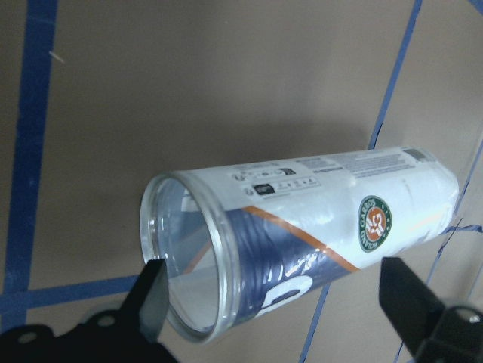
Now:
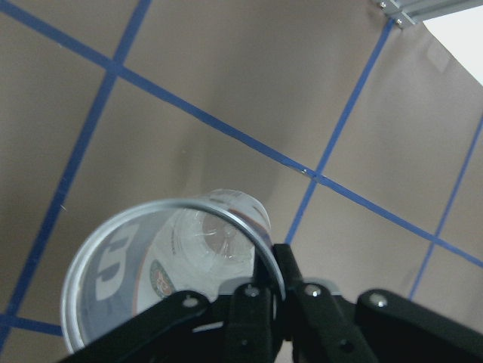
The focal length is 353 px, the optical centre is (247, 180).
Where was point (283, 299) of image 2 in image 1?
moved
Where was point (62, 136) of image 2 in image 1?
out of view
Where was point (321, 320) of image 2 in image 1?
on the gripper
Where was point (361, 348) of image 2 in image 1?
on the gripper
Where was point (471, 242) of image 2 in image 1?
out of view
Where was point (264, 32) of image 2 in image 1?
out of view
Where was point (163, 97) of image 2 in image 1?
out of view
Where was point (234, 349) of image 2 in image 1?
on the gripper
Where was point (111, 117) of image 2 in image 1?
out of view
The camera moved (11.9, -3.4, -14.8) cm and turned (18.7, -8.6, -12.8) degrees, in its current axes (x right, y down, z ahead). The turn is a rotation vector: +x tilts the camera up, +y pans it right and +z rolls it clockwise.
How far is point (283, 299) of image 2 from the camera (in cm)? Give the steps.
Match in image 1: it moved, so can't triangulate
Depth ≈ 12.9 cm
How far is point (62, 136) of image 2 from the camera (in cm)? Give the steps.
Match in image 1: out of view, so can't triangulate
Depth ≈ 29.7 cm
